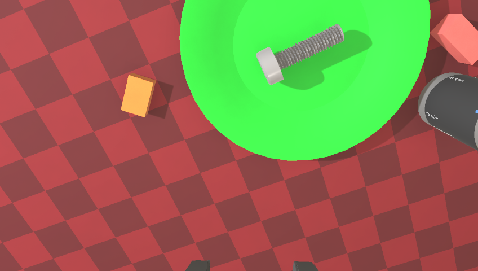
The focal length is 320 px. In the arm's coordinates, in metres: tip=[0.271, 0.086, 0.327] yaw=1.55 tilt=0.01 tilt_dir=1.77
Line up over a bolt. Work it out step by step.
Bolt: pixel (297, 52)
Spot straight below the gripper: (237, 112)
Error right in the picture ≈ 0.060 m
Error up in the picture ≈ 0.070 m
Picture right, in the arm's axes = (cos(yaw), sin(yaw)) = (cos(1.55), sin(1.55)) = (0.021, 1.000)
Picture up, in the arm's axes = (-sin(yaw), cos(yaw)) = (-1.000, 0.021)
Move = error right × picture right + error up × picture up = 0.060 × (0.021, 1.000) + 0.070 × (-1.000, 0.021) = (-0.069, 0.061) m
New position = tip + move = (0.271, 0.086) + (-0.069, 0.061) = (0.202, 0.147) m
Length of the move = √((-0.069)² + 0.061²) = 0.092 m
Already lined up (within 0.02 m)? 0.092 ≥ 0.02, so no
